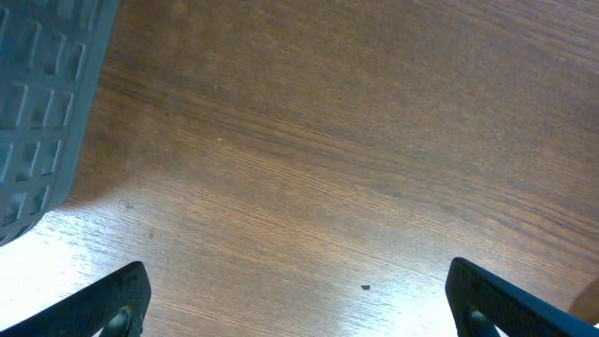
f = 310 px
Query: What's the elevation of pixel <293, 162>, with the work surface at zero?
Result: 0.0 centimetres
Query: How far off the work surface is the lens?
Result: 28.0 centimetres
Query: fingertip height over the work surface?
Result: 18.9 centimetres
